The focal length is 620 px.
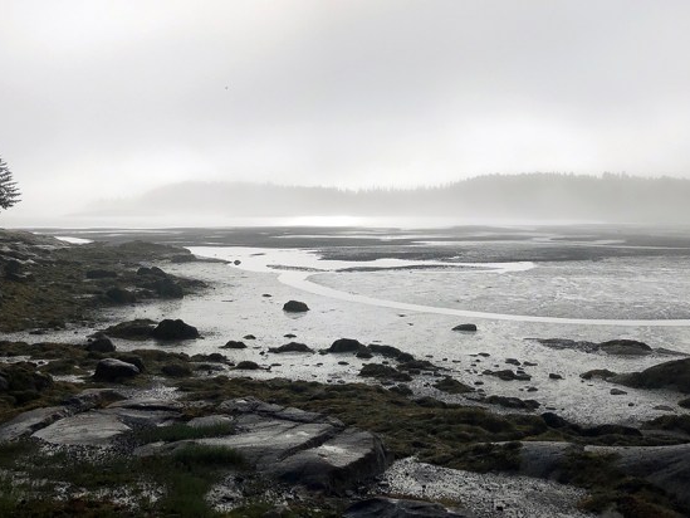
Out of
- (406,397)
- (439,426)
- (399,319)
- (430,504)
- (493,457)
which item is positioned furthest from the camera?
(399,319)

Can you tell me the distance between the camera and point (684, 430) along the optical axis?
783 inches

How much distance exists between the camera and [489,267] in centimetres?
7526

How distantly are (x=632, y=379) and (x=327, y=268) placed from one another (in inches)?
2049

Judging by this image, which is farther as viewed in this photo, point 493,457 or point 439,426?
point 439,426

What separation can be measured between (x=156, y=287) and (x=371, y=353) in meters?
29.1

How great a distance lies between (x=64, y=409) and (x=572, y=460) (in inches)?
609

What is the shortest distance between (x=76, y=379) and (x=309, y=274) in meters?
44.8

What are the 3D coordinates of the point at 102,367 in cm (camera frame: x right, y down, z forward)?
(-1007, 453, 2629)

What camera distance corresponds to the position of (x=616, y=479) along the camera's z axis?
14.9 meters

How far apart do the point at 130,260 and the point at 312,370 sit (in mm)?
55413

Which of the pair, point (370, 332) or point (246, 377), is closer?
point (246, 377)

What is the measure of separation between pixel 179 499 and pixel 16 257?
57.0 metres

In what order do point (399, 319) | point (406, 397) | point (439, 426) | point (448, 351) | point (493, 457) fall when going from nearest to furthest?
1. point (493, 457)
2. point (439, 426)
3. point (406, 397)
4. point (448, 351)
5. point (399, 319)

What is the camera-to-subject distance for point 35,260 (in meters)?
64.2

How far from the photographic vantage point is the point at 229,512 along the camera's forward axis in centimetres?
1303

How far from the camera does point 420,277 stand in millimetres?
65615

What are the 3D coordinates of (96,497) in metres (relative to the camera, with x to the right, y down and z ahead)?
(-5.36, 5.15, 13.65)

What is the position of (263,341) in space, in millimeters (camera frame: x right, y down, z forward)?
(-4758, 4821, 36504)

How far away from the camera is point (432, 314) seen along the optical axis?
147 ft

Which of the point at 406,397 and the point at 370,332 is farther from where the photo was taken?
the point at 370,332

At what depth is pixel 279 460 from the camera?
52.0ft

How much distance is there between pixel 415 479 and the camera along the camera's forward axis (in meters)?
15.8
